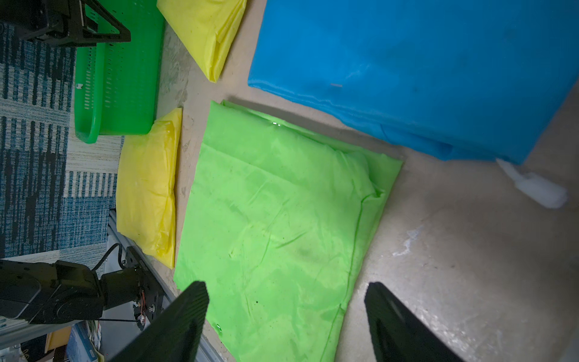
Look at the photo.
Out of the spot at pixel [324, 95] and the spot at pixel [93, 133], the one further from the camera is the spot at pixel [93, 133].
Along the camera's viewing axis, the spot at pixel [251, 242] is 0.203 meters out.
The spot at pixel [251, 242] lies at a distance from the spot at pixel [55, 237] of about 0.708 meters.
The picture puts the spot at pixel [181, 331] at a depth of 0.075 meters.
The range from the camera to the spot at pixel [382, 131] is 0.143 meters.
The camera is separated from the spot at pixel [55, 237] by 0.560 meters.
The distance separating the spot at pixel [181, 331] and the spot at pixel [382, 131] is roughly 0.152 meters.
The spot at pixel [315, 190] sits 0.164 meters from the camera.
